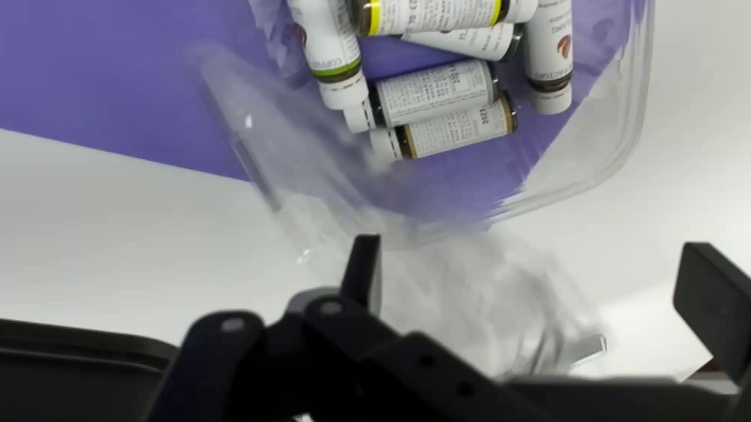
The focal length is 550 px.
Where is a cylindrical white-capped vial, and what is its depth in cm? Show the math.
Position in the image: (430, 93)
Opposite edges: (344, 114), (497, 77)
Size in pixels = sqrt((497 - 344)^2 + (114 - 77)^2) = 157 px
Physical size: about 7.7 cm
Distance from the camera = focal length * physical size / size in pixels = 550 * 7.7 / 157 = 27.0 cm
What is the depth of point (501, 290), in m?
0.44
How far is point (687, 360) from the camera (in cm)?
59.1
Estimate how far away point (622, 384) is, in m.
0.10
